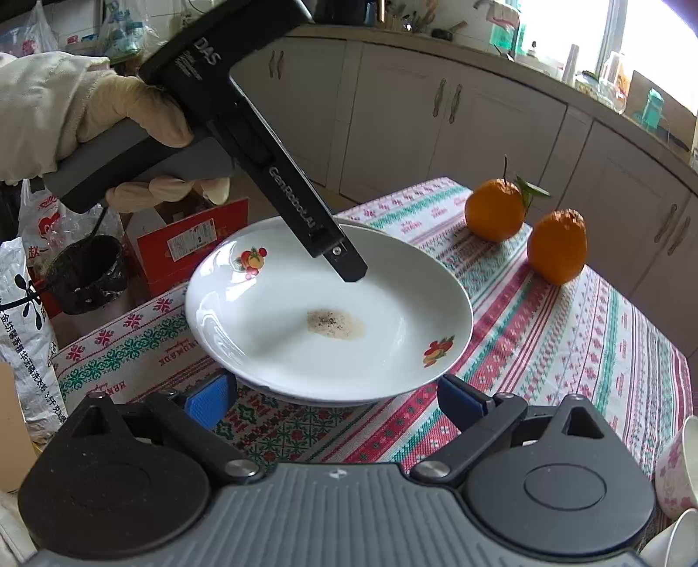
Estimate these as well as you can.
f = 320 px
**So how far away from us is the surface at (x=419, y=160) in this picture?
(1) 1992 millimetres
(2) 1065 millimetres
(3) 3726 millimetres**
(2) 1065 millimetres

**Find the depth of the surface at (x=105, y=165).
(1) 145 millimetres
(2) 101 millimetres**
(1) 145 millimetres

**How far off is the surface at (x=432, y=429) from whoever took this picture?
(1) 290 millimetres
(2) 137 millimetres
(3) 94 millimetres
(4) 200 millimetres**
(4) 200 millimetres

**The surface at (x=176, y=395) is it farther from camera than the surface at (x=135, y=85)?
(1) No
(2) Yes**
(1) No

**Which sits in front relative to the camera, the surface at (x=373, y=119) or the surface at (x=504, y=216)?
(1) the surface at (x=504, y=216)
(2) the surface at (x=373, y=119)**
(1) the surface at (x=504, y=216)

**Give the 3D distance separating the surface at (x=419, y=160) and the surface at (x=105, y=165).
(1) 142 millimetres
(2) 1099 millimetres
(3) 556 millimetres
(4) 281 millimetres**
(2) 1099 millimetres

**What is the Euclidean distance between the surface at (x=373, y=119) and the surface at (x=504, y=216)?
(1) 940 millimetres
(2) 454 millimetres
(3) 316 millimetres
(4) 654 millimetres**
(1) 940 millimetres

